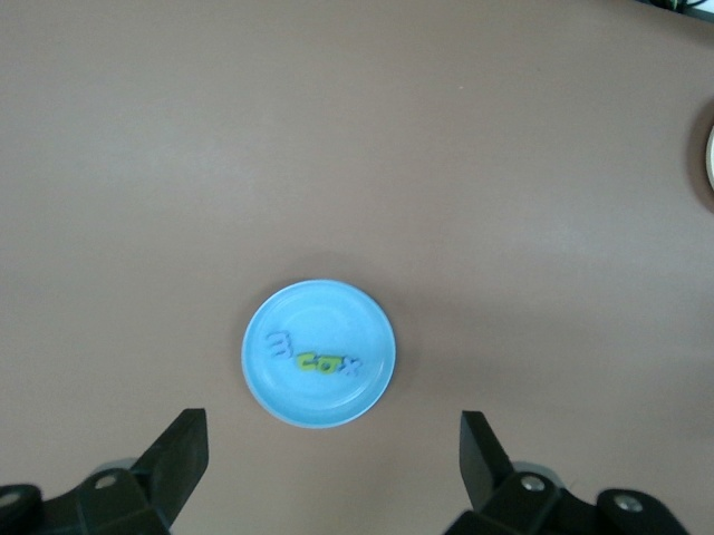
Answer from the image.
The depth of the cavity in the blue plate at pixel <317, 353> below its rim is 19 mm.
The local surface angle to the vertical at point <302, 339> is 89 deg.
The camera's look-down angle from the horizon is 83 deg.
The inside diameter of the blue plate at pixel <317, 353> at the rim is 189 mm.
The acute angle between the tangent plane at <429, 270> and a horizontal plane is 0 deg.
